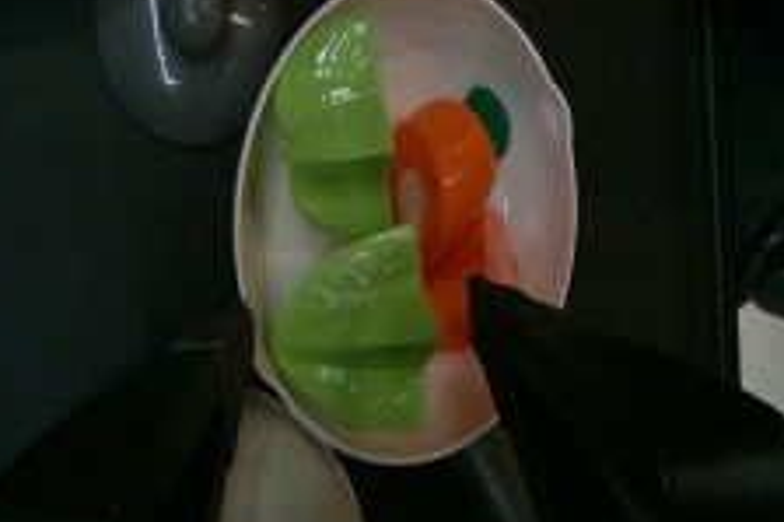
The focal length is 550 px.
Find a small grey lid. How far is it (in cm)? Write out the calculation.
Location: (183, 22)
Edge pixels: (99, 40), (278, 40)
Size in pixels = 278 - 99 = 179 px
True size ≈ 5.0 cm
Distance = focal length · true size / size in pixels = 550 · 5.0 / 179 = 15.4 cm
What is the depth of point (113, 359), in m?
0.168
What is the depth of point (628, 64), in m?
0.235
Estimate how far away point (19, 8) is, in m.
0.153
